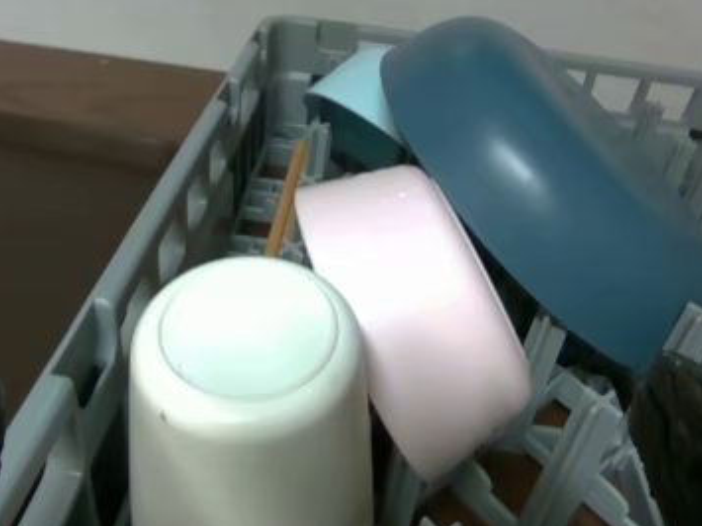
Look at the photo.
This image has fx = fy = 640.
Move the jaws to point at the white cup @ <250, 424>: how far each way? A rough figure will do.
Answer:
13 mm left, then 38 mm down.
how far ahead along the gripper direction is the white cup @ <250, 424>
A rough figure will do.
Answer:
35 mm.
